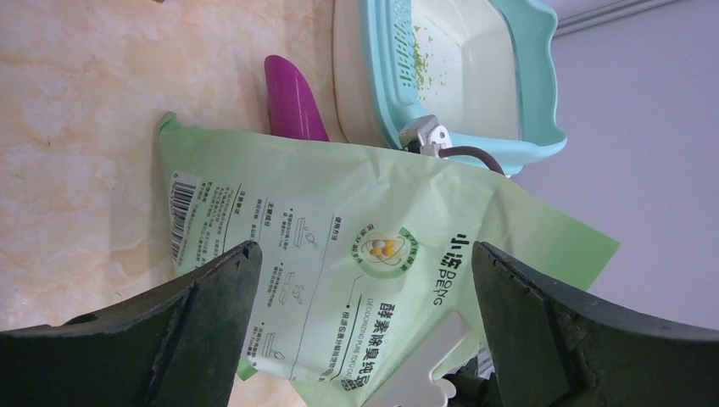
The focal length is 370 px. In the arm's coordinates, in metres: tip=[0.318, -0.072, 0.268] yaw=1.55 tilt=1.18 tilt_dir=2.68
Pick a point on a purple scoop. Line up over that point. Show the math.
Purple scoop: pixel (295, 120)
Spot straight below the gripper: (189, 248)
Gap right in the picture ≈ 0.096 m
Gap up in the picture ≈ 0.127 m
Picture right, in the arm's axes = (cos(yaw), sin(yaw)) = (cos(1.55), sin(1.55)) = (0.021, 1.000)
Picture up, in the arm's axes = (-sin(yaw), cos(yaw)) = (-1.000, 0.021)
Move = gap right · picture right + gap up · picture up = 0.096 · (0.021, 1.000) + 0.127 · (-1.000, 0.021) = (-0.125, 0.099) m
Target = tip + move = (0.318, -0.072) + (-0.125, 0.099) = (0.193, 0.027) m
Length of the move = √((-0.125)² + 0.099²) = 0.159 m
Lined up already (within 0.02 m)? 0.159 ≥ 0.02, so no
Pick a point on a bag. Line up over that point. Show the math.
Bag: pixel (365, 218)
Spot straight below the gripper: (189, 248)
Gap right in the picture ≈ 0.082 m
Gap up in the picture ≈ 0.023 m
Picture right, in the arm's axes = (cos(yaw), sin(yaw)) = (cos(1.55), sin(1.55)) = (0.021, 1.000)
Picture up, in the arm's axes = (-sin(yaw), cos(yaw)) = (-1.000, 0.021)
Move = gap right · picture right + gap up · picture up = 0.082 · (0.021, 1.000) + 0.023 · (-1.000, 0.021) = (-0.021, 0.082) m
Target = tip + move = (0.318, -0.072) + (-0.021, 0.082) = (0.297, 0.010) m
Length of the move = √((-0.021)² + 0.082²) = 0.085 m
Lined up already (within 0.02 m)? 0.085 ≥ 0.02, so no
